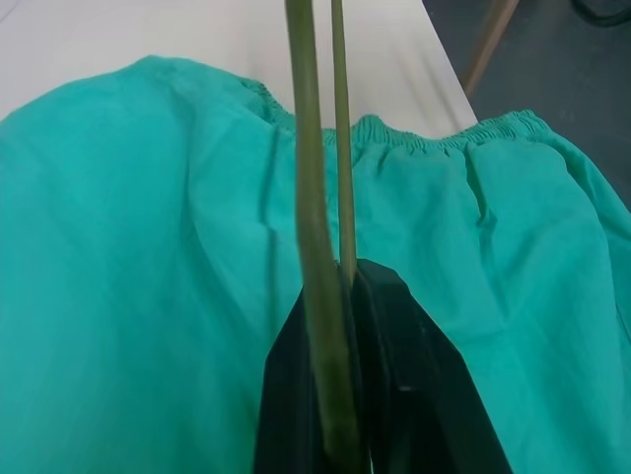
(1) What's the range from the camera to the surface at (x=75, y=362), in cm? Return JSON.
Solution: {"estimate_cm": 14.7}
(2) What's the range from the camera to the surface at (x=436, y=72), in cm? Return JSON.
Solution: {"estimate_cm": 35.0}
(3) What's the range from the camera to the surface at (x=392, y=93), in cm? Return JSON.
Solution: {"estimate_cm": 31.8}
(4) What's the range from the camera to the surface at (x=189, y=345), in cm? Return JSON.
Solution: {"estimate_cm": 16.0}
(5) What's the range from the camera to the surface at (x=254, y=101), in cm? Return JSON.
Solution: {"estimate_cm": 22.3}
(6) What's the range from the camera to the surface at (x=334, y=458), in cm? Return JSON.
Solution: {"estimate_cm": 6.2}
